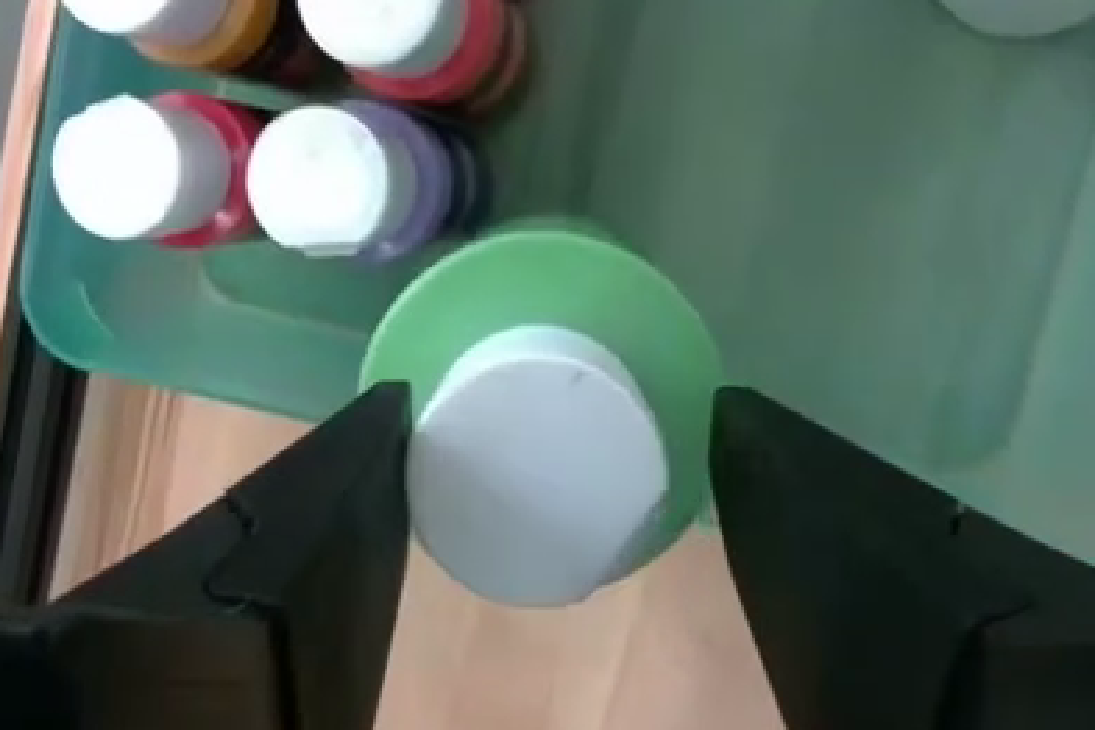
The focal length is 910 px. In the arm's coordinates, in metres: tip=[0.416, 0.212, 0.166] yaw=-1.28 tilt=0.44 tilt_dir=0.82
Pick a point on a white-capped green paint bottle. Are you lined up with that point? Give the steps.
White-capped green paint bottle: at (541, 360)
Going straight down, the gripper lands at: (567, 443)
Error right in the image ≈ -0.001 m
Error up in the image ≈ 0.012 m
Image right, in the arm's axes = (cos(yaw), sin(yaw)) = (cos(-1.28), sin(-1.28)) = (0.287, -0.958)
Image up, in the arm's axes = (-sin(yaw), cos(yaw)) = (0.958, 0.287)
Move = error right × image right + error up × image up = -0.001 × (0.287, -0.958) + 0.012 × (0.958, 0.287) = (0.011, 0.004) m
New position = tip + move = (0.416, 0.212) + (0.011, 0.004) = (0.427, 0.216) m
Length of the move = √(0.011² + 0.004²) = 0.012 m
Lined up (within 0.02 m)? 0.012 < 0.02, so yes
